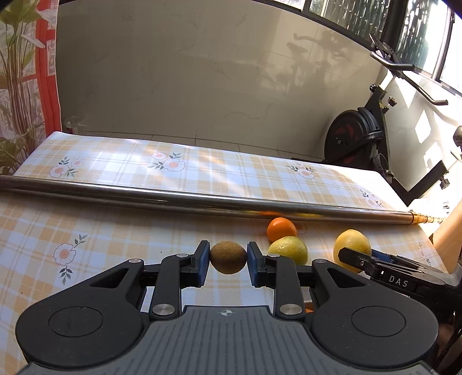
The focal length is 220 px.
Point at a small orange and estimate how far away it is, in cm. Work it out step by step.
Position in the image: (281, 228)
Edge pixels: (266, 232), (294, 224)
Size in pixels = √((294 − 266)² + (232 − 224)²) = 29 px
True size ≈ 3.7 cm
Distance from the camera = focal length × true size ÷ size in pixels = 220 × 3.7 ÷ 29 = 28.1 cm
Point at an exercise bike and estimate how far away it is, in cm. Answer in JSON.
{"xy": [355, 136], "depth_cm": 108.0}
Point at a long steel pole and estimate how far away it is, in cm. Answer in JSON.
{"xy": [202, 200], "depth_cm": 27.9}
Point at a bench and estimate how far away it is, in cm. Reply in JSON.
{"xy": [87, 228], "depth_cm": 23.2}
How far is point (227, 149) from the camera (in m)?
1.459
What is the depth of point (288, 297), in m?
0.068
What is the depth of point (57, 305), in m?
0.049
